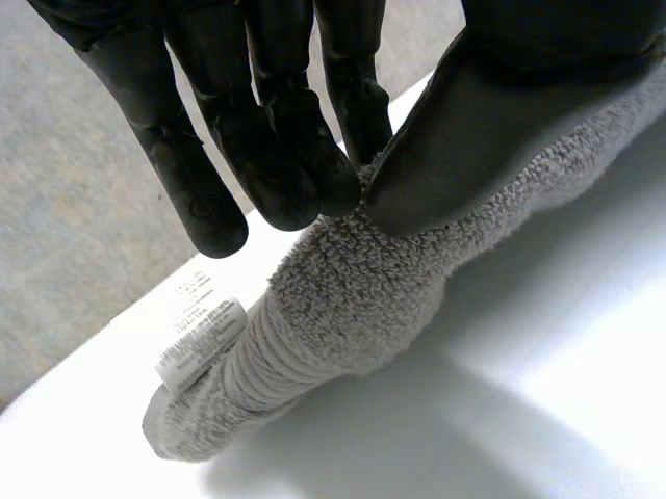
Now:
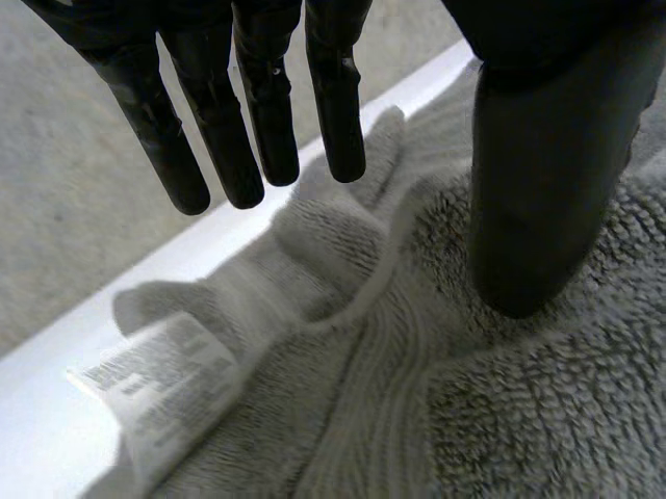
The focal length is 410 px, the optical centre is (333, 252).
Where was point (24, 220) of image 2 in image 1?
[135, 201]
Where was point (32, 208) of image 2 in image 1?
[140, 190]
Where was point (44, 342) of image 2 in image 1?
[155, 299]
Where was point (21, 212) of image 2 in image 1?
[132, 194]
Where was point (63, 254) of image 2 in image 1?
[165, 227]
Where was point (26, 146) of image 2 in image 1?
[134, 139]
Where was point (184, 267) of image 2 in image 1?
[262, 239]
